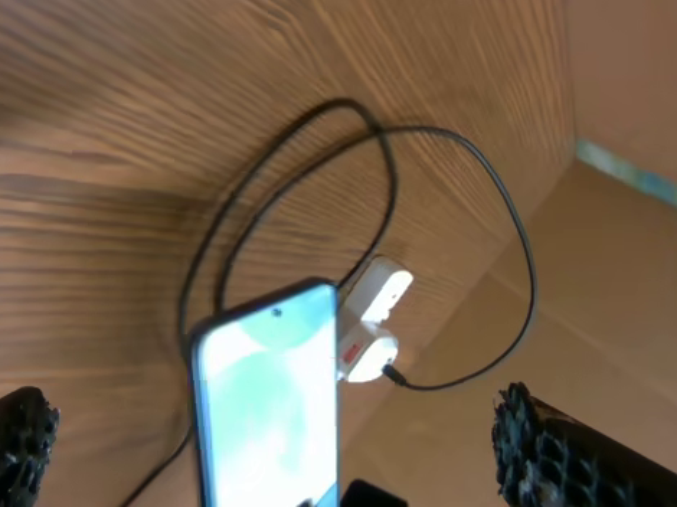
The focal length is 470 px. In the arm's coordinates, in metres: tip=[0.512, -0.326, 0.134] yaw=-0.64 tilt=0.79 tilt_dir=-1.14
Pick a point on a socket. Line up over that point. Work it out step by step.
Socket: at (369, 323)
Going straight down, the gripper lands at: (27, 134)
Error right in the image: about 0.201 m
Error up in the image: about -0.265 m
Image right, in the arm's axes = (cos(yaw), sin(yaw)) = (cos(-0.64), sin(-0.64)) = (0.802, -0.597)
Image up, in the arm's axes = (-sin(yaw), cos(yaw)) = (0.597, 0.802)
Move = error right * image right + error up * image up = 0.201 * (0.802, -0.597) + (-0.265) * (0.597, 0.802) = (0.003, -0.333) m
New position = tip + move = (0.512, -0.326) + (0.003, -0.333) = (0.515, -0.659) m
Length of the move = sqrt(0.003^2 + (-0.333)^2) = 0.333 m
Lined up already (within 0.02 m)? 0.333 >= 0.02, so no
